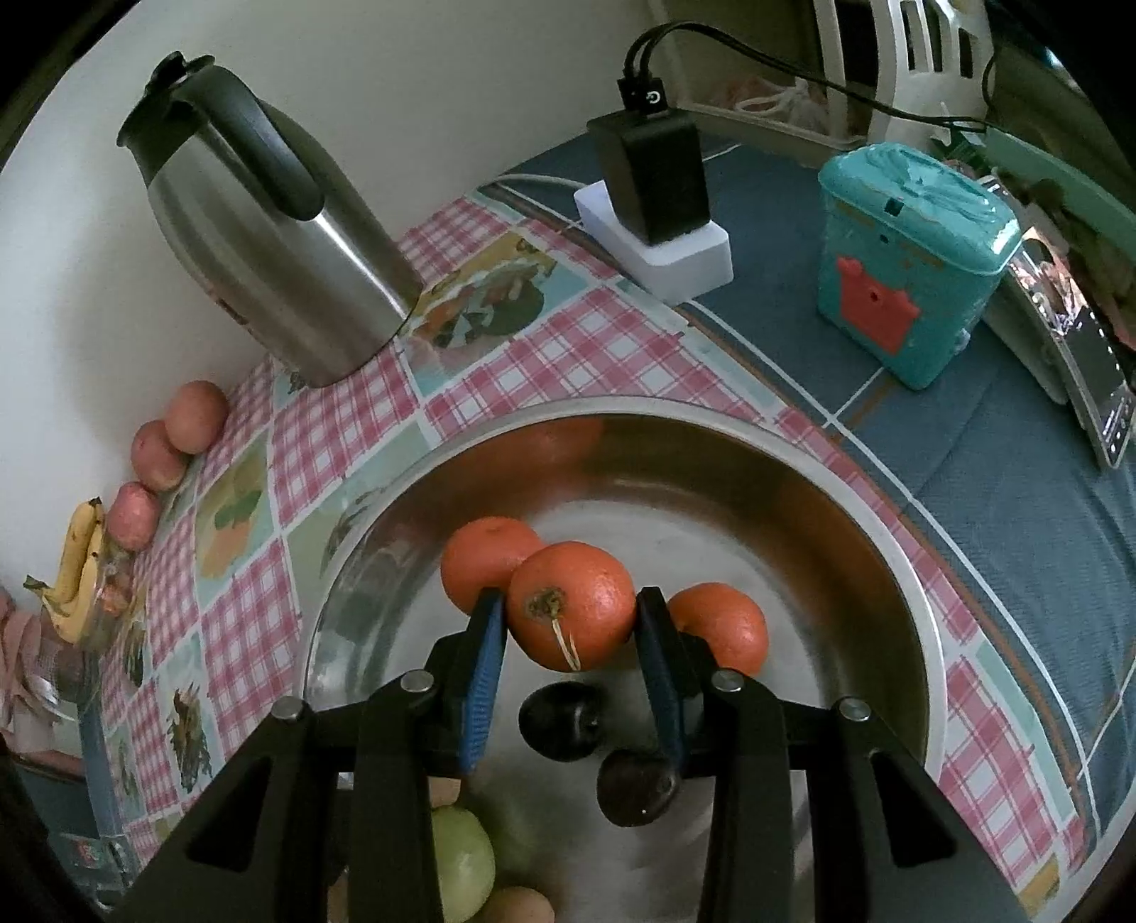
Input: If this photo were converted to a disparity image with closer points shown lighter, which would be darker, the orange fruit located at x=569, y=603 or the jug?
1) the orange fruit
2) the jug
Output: 2
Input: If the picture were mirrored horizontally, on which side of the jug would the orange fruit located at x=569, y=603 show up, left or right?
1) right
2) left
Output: 2
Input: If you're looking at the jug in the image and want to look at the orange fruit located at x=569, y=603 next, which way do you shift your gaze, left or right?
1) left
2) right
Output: 2
